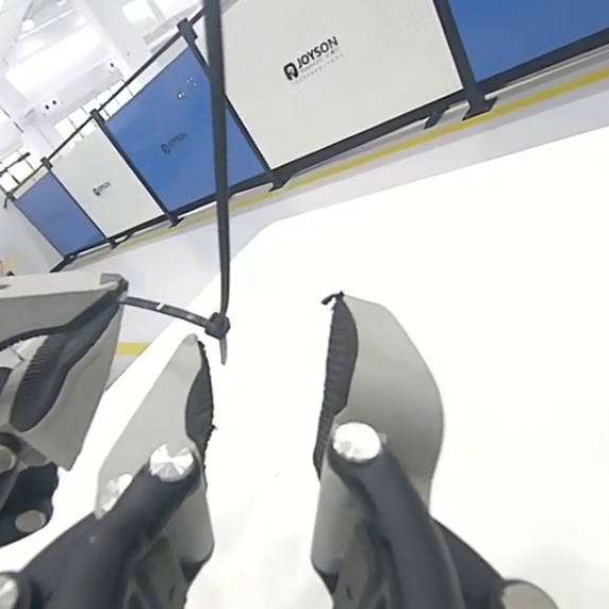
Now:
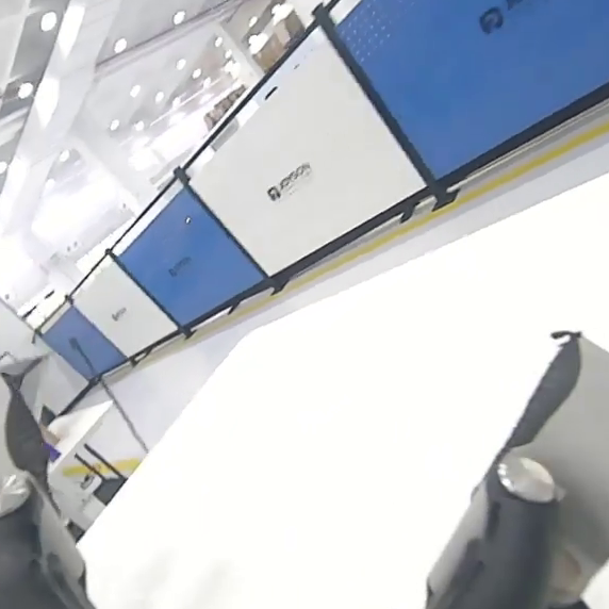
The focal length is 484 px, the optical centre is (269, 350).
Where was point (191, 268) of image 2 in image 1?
[186, 147]
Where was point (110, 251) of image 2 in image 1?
[96, 114]
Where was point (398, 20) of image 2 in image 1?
out of view
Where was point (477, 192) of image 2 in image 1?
[518, 103]
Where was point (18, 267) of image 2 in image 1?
out of view
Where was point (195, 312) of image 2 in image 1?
[185, 198]
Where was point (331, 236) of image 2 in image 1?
[345, 133]
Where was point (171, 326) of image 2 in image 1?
[157, 210]
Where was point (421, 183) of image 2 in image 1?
[457, 84]
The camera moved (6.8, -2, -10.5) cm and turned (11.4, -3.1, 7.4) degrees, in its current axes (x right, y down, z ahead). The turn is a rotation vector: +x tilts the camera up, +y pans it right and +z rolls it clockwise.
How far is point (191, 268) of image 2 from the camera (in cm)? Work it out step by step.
Match in image 1: (186, 147)
Lens distortion: small
With the camera's turn undone = (186, 147) rotated by (-11.4, 3.1, -7.4) degrees = (199, 263)
Disparity in x = 199 − 191 = 8 px, too small to triangulate
Estimated depth ≈ 378.6 cm
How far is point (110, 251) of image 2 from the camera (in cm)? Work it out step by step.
Match in image 1: (96, 114)
Lens distortion: small
With the camera's turn undone = (96, 114) rotated by (-11.4, 3.1, -7.4) degrees = (115, 247)
Disparity in x = 115 − 110 = 5 px, too small to triangulate
Estimated depth ≈ 404.9 cm
